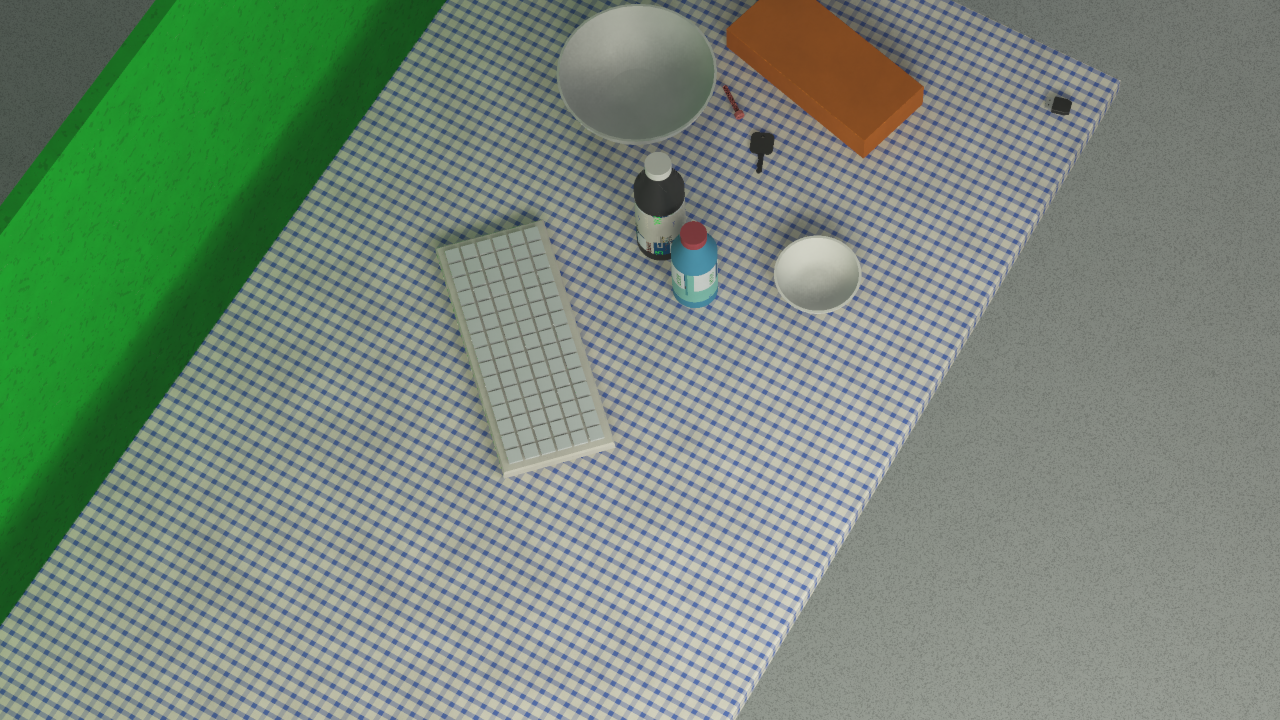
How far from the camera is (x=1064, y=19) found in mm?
4979

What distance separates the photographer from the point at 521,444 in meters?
3.983

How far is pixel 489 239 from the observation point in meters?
4.099

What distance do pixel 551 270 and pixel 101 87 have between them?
0.602 metres

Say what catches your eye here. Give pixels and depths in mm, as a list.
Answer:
- bowl (817, 274): 4080 mm
- key (761, 147): 4158 mm

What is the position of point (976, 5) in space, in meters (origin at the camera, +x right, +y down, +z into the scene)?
(0.474, -0.499, 4.994)

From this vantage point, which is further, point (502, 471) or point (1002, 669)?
point (1002, 669)

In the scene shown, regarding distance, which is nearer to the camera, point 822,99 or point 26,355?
point 26,355

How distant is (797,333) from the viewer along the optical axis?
4.052m

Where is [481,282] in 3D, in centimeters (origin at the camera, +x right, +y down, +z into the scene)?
(-18.2, -8.9, 407.4)

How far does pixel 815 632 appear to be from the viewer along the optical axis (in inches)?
180.32

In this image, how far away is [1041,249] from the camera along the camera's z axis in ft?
15.809

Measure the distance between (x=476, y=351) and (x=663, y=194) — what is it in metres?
0.282

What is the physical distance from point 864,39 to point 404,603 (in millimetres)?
871

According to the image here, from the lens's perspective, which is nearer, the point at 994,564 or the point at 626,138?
the point at 626,138

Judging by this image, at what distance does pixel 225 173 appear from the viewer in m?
4.140

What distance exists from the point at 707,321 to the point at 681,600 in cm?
34.6

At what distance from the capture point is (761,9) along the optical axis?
165.24 inches
